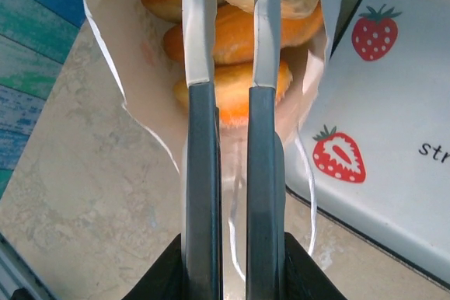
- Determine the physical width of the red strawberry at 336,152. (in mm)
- ~44 mm
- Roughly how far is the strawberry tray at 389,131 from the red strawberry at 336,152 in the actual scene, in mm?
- ~56 mm
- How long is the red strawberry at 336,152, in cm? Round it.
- ~6 cm
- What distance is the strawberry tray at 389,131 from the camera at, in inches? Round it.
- ~12 in
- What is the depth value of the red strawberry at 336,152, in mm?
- ~321 mm
